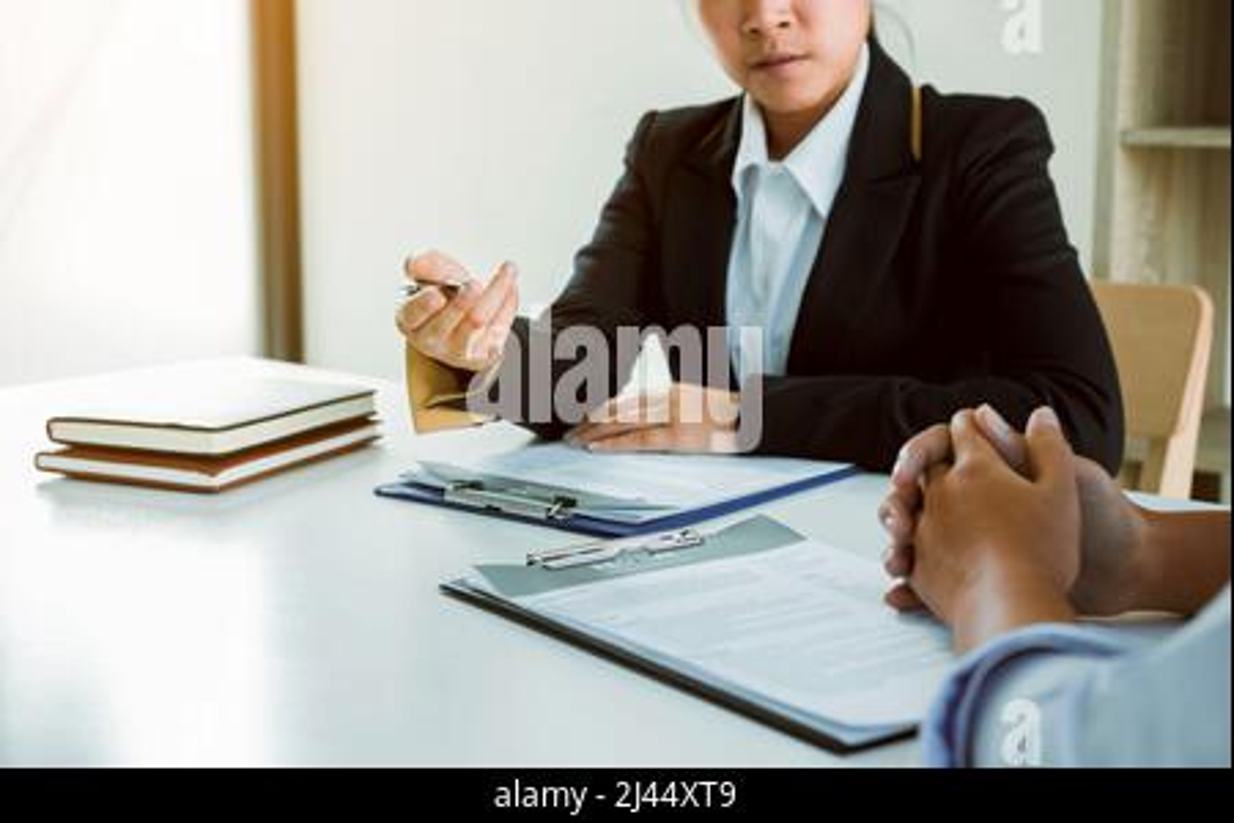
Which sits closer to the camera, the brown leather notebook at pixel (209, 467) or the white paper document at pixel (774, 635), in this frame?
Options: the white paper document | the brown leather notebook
the white paper document
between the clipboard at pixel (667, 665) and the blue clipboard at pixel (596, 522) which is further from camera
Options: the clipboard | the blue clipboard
the blue clipboard
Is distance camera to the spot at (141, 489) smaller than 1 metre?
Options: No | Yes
No
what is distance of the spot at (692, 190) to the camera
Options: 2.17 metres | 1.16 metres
2.17 metres
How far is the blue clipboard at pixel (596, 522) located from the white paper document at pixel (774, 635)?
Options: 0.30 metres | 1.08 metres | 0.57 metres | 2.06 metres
0.30 metres
